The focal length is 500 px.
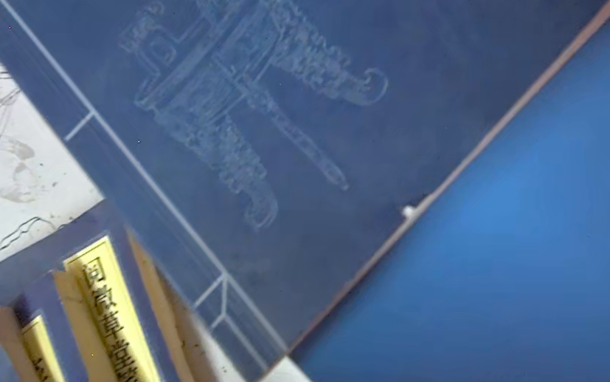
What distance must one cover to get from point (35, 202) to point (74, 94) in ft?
0.649

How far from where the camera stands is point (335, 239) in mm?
95

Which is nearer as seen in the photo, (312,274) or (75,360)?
(312,274)

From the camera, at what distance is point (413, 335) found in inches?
4.29

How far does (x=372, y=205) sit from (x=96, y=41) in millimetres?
73

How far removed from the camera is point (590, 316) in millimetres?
107

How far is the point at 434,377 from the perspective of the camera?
0.351 ft

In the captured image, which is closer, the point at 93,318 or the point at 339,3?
the point at 339,3

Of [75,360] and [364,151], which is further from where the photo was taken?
[75,360]

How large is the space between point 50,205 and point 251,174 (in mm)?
224

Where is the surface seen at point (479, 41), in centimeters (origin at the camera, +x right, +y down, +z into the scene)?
(3.1, -2.6, 9.2)

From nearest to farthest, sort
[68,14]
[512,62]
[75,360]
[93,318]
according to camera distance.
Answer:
[512,62], [68,14], [75,360], [93,318]

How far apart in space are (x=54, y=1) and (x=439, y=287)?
0.110 meters

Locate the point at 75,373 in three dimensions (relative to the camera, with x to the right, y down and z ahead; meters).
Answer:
(-0.105, 0.077, 0.223)

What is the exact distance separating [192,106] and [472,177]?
6.4cm

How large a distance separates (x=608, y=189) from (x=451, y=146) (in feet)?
0.143

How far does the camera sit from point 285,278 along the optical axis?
97 millimetres

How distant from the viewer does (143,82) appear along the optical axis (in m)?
0.109

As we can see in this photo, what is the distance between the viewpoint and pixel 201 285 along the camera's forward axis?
100 mm

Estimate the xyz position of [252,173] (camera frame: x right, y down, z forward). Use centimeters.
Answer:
(-1.1, -0.4, 10.0)

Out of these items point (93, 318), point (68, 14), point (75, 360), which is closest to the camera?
point (68, 14)

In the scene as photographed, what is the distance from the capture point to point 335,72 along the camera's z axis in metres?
0.098

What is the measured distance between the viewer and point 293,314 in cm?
9.6
